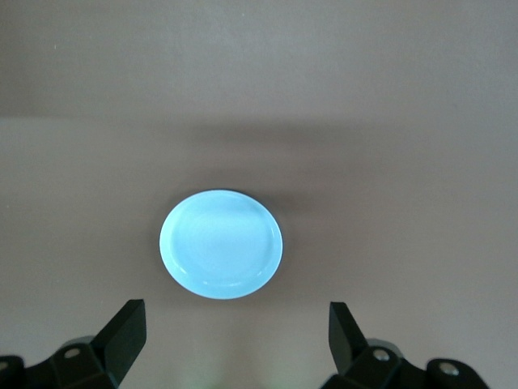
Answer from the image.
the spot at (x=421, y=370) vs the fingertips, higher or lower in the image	lower
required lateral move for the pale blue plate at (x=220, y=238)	left
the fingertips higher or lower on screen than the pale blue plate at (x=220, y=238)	lower
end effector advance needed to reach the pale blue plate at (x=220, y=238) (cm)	32
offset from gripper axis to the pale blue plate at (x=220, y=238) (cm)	5 to the left / 4 down
